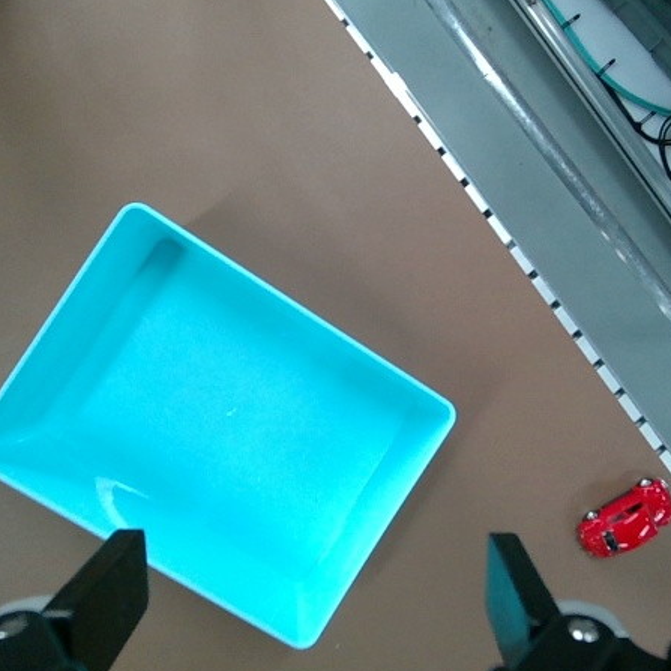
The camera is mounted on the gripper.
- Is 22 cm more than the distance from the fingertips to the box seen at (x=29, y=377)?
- No.
